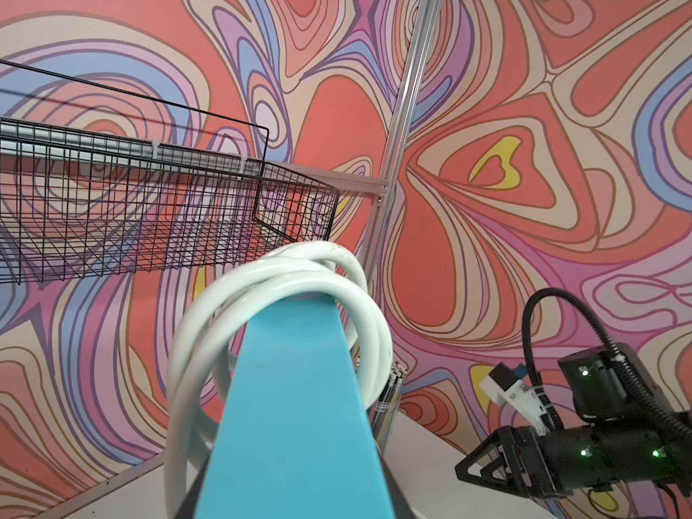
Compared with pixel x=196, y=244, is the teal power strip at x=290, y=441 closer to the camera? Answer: Yep.
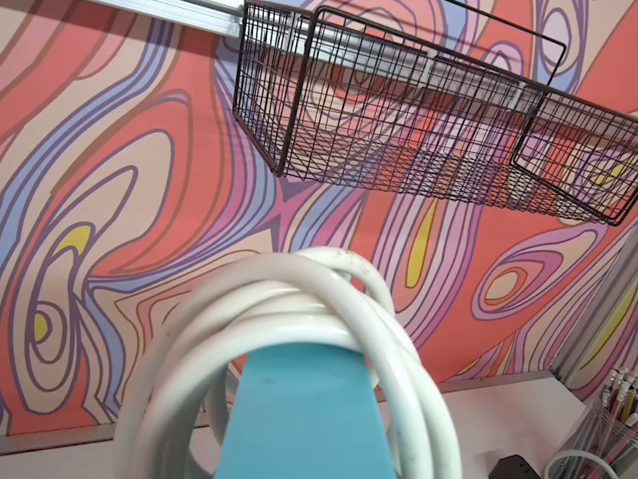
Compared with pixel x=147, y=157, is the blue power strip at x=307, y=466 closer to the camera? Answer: Yep.
